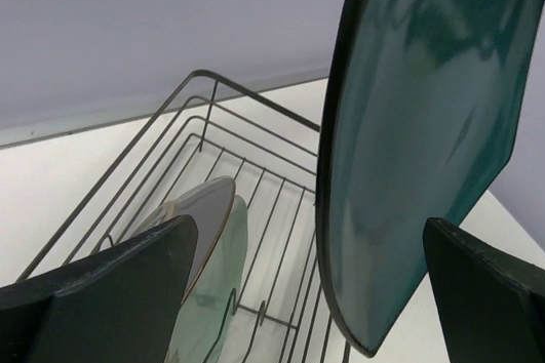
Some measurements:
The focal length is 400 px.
Which way is the round mint-green plate at (221,286) from the gripper, left or right?
Answer:
Left.
How far is the round grey plate at (200,209) in front of your fingers, counting only the direction they point? Measure in cm.
Answer:
8.4cm.
tcp to the round mint-green plate at (221,286) along the approach axis, how far
Measure in cm.
Answer:
7.2cm.
How far left/right must the TCP travel to sit in line with the round grey plate at (200,209)? Measure in cm.
Answer:
Left by 8.4cm.
